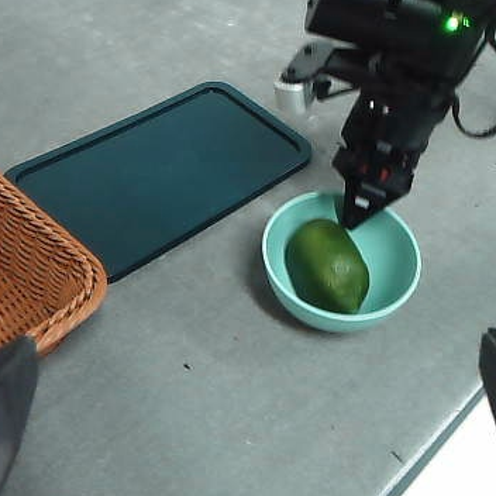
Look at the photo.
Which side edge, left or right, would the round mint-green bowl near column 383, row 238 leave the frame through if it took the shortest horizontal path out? right
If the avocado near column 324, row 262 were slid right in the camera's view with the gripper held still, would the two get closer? no
